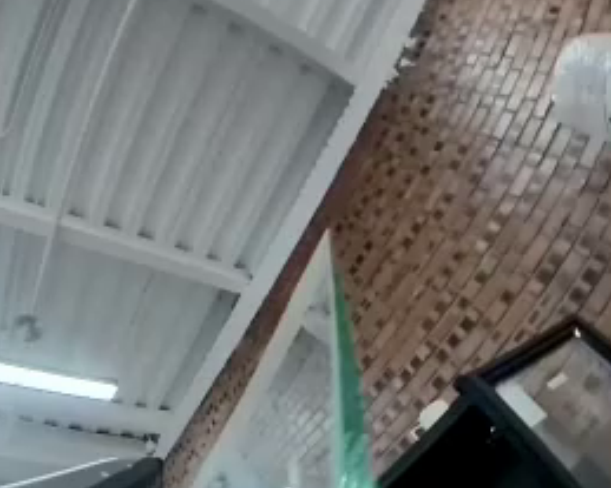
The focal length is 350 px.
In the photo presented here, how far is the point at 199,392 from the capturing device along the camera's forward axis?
2.405 m

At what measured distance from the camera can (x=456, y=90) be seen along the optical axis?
5.120 feet

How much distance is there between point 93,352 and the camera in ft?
7.416

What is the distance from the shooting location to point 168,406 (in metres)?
2.802

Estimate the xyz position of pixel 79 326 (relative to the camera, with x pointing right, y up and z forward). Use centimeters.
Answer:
(-158.3, -57.0, 212.3)

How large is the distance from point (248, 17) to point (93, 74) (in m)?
0.895

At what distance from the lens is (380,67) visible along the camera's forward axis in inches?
79.70

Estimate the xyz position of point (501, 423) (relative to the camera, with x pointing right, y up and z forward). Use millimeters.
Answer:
(382, -314, 615)

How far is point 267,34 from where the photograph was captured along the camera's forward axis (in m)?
1.929

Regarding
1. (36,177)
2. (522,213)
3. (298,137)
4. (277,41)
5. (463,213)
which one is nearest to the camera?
(522,213)

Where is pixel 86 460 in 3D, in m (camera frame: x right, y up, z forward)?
(-1.797, -1.878, 2.300)

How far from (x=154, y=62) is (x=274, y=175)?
40.39 inches

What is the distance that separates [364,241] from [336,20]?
4.794ft

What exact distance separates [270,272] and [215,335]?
0.855m

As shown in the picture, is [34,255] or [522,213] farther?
[34,255]

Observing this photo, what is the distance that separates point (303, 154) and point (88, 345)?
2076mm

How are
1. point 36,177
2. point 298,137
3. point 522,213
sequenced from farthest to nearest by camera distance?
point 298,137 > point 36,177 > point 522,213

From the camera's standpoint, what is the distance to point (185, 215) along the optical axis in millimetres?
2210

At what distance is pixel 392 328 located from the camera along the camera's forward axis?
1423 mm

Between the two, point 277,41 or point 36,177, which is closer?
point 36,177

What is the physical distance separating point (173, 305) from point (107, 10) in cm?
193.2

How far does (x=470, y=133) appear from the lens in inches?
56.96

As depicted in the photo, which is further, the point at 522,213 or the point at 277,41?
the point at 277,41
